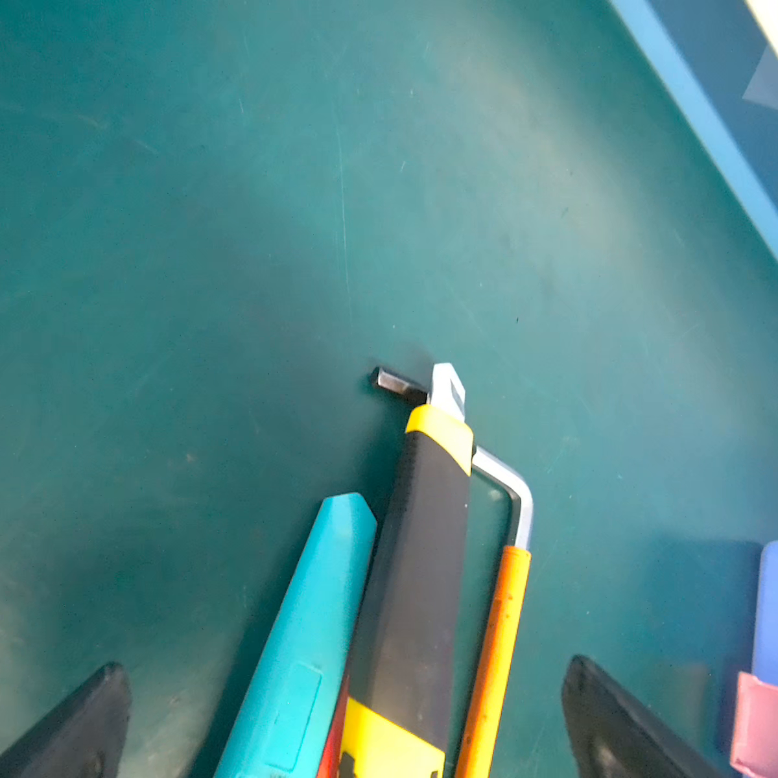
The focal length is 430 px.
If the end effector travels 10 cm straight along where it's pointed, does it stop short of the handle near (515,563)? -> no
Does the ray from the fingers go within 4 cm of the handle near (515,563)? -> no
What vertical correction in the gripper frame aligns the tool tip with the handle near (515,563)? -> down by 4.6 cm
